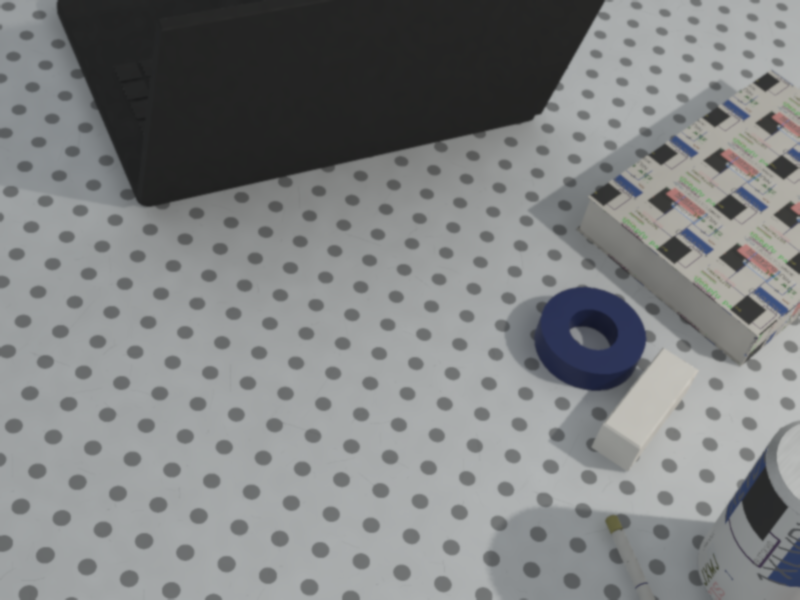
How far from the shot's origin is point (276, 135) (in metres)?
0.881

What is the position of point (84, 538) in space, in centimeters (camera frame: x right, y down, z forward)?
(-17.4, 13.1, 75.4)

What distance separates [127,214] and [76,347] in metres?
0.111

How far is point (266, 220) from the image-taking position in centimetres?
91.2

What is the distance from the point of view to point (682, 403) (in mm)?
870

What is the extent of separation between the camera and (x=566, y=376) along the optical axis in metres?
0.861

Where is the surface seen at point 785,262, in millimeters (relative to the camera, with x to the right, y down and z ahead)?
(257, -25, 910)

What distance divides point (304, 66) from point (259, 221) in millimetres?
132

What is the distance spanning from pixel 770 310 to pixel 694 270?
0.055 m

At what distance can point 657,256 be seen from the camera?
0.903 metres

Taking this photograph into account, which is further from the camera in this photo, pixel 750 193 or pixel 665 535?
pixel 750 193

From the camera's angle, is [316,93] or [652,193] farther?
[652,193]

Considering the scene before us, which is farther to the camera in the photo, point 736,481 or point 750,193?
point 750,193

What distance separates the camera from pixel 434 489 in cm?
80.5

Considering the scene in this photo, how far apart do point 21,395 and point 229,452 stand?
0.127 meters

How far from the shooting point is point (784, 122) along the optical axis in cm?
99.6

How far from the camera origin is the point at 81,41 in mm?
973
